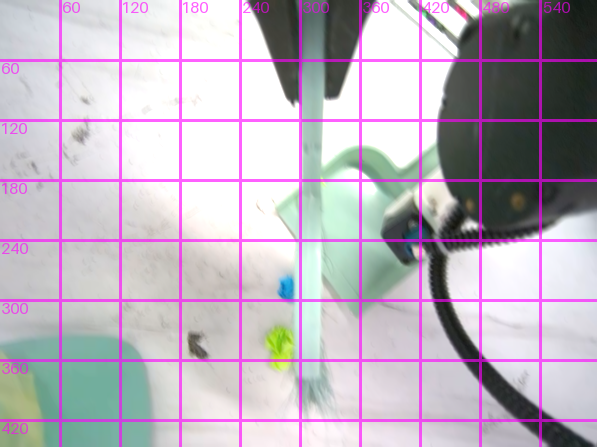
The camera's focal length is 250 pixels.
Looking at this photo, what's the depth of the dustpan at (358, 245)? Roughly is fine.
That's 290 mm.
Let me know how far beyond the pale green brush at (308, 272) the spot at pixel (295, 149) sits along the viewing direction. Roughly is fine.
203 mm, approximately.
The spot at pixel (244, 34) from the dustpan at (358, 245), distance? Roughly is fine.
Around 259 mm.
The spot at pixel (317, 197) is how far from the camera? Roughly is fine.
It's 94 mm away.
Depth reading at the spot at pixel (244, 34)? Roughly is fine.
Looks like 293 mm.
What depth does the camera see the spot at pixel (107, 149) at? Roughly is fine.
296 mm from the camera.
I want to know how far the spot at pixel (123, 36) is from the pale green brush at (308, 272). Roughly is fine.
Looks like 352 mm.
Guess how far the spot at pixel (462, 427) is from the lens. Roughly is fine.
289 mm from the camera.
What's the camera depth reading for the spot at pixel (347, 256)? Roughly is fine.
Roughly 290 mm.
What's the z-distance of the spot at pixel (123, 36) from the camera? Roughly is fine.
Close to 296 mm.
